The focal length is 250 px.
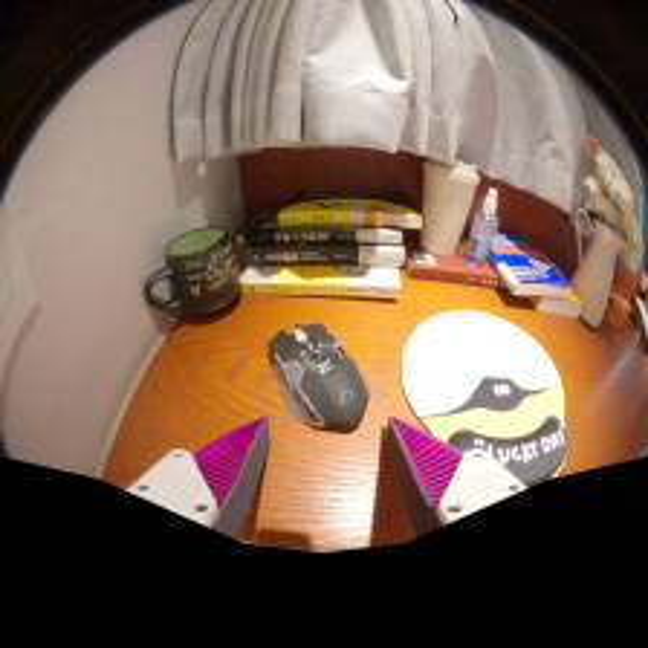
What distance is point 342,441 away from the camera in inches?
7.63

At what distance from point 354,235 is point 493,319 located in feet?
0.744

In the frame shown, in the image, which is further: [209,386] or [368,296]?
[368,296]

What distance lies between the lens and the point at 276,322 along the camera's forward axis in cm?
30.1

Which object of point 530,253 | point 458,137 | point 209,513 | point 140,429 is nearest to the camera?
point 209,513

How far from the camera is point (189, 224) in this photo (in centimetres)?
31.2

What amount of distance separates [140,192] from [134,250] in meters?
0.069

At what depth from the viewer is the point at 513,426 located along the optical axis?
0.583 feet

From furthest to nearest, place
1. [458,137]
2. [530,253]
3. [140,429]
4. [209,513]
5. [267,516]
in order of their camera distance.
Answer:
[530,253], [458,137], [140,429], [267,516], [209,513]

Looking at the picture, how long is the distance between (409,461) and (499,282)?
1.231 feet

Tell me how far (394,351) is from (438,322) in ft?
0.251

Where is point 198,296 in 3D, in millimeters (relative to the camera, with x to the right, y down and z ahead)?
(-146, -31, 266)

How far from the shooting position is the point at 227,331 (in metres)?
0.292

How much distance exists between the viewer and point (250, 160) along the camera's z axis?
41.0 centimetres

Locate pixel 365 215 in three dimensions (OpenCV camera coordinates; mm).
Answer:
(58, -150, 327)

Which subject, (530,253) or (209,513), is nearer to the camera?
(209,513)

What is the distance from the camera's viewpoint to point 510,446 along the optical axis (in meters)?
0.153

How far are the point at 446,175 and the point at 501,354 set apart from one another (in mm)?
253

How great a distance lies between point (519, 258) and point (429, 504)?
1.484 feet

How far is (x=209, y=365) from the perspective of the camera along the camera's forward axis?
25.2cm

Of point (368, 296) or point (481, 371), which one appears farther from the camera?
point (368, 296)

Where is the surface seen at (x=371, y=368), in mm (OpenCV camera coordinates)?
(47, 46, 249)

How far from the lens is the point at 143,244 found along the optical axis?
0.741ft
